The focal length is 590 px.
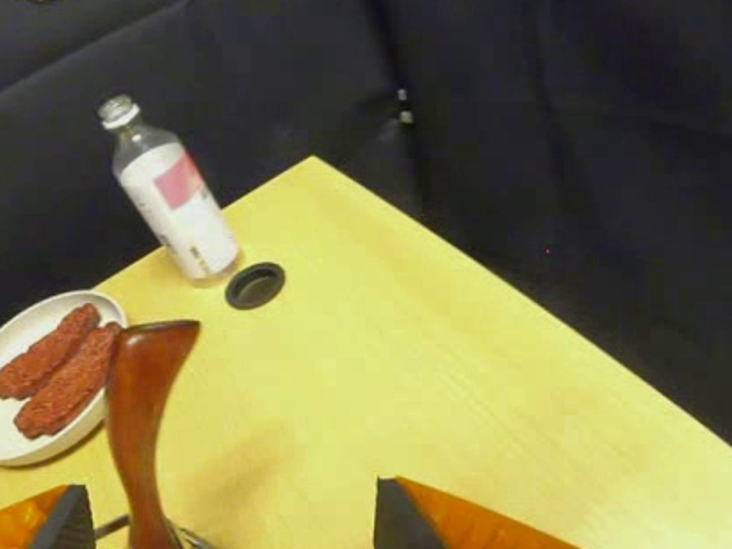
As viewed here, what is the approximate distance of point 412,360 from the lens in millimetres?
371

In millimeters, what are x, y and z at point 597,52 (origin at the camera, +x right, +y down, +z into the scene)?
(267, -261, 546)

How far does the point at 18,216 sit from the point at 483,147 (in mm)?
621

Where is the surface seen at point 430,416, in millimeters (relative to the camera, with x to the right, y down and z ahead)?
(42, 96, 336)

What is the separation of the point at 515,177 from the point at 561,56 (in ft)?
0.74

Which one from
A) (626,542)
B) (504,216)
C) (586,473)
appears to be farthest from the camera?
(504,216)

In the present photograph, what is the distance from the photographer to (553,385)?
1.070ft

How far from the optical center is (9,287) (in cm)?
60.6

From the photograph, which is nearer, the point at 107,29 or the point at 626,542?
the point at 626,542

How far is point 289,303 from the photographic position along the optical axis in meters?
0.45

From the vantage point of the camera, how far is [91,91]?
1.857ft

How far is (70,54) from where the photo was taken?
52.9 centimetres

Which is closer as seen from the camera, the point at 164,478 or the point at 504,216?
the point at 164,478

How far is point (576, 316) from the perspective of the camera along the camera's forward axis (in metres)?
0.85

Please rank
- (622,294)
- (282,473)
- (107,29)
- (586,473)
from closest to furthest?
(586,473)
(282,473)
(107,29)
(622,294)

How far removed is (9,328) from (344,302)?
343 millimetres

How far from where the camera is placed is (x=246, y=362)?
41.3cm

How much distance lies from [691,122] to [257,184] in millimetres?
560

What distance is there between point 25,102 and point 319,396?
0.48m

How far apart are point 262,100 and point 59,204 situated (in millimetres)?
303

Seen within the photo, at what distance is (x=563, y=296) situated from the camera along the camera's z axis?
0.84m

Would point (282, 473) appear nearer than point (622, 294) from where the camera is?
Yes

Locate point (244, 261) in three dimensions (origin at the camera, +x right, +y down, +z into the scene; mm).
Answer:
(-109, -13, 511)
